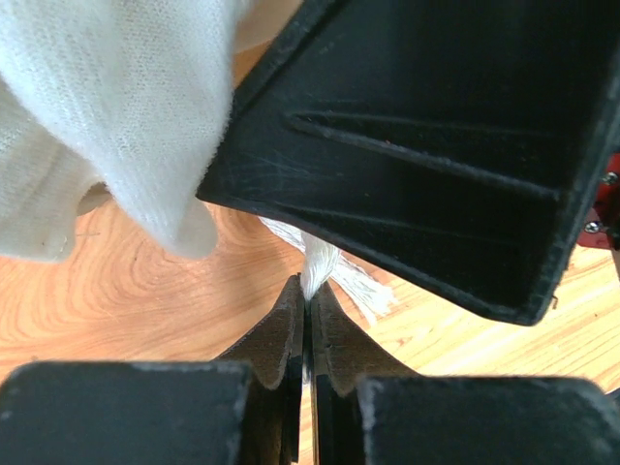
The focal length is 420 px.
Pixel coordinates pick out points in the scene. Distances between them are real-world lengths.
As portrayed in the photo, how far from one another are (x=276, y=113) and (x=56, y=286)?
14.6 cm

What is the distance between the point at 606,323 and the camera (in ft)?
0.666

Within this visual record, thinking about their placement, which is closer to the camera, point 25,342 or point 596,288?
point 25,342

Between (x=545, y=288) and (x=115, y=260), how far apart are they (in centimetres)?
16.3

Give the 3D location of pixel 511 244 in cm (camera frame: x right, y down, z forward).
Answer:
(3.5, 0.2, 7.1)

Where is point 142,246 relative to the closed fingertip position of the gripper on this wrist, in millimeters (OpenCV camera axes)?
(-69, -13, 26)

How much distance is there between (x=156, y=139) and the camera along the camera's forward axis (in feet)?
0.214

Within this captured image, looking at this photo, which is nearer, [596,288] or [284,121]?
[284,121]

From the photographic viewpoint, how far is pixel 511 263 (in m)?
0.069

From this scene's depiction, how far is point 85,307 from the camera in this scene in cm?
17.7

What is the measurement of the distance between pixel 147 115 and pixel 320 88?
2.8cm

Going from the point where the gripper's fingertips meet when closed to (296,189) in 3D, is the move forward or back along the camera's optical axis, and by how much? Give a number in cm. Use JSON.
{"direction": "back", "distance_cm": 6.4}

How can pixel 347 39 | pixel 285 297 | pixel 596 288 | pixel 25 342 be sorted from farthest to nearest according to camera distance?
pixel 596 288
pixel 25 342
pixel 285 297
pixel 347 39

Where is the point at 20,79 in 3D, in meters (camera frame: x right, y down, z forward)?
(-0.035, -0.018, 0.050)

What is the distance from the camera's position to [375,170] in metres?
0.076

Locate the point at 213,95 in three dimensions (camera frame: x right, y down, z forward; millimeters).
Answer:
(-15, -22, 67)

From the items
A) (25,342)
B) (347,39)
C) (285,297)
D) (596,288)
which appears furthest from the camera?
(596,288)

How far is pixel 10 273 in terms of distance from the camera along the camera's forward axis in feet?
0.561

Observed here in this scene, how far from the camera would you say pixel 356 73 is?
67 millimetres

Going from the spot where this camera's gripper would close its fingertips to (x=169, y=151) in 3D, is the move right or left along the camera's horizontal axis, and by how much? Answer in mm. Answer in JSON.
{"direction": "left", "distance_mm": 23}

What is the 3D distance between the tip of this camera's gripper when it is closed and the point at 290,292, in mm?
25

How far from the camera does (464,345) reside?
197mm

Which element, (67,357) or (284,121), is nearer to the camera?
(284,121)

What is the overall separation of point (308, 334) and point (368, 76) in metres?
0.071

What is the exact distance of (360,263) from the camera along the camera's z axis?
18.6 cm

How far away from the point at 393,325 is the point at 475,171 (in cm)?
14.2

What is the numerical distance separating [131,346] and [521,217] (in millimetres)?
168
